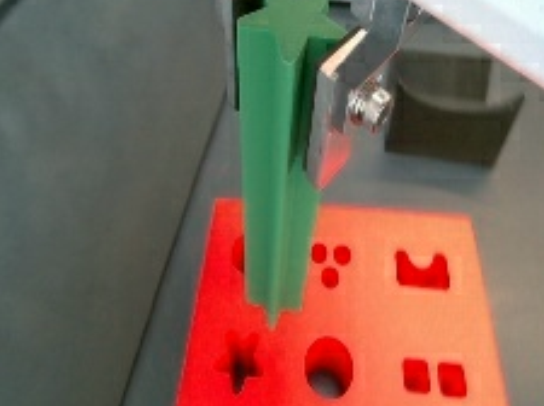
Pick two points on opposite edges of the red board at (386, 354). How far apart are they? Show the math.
True span ≈ 22.8 cm
Edges: (187, 354), (496, 354)
Span in pixels = 496 − 187 = 309 px
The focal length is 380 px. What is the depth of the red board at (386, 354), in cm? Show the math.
Distance from the camera = focal length × true span / span in pixels = 380 × 22.8 / 309 = 28.0 cm
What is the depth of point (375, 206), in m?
0.404
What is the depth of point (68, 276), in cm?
31.1
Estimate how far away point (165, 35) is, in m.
0.444
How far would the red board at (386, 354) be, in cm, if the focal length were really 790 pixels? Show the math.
Distance from the camera = focal length × true span / span in pixels = 790 × 22.8 / 309 = 58.3 cm
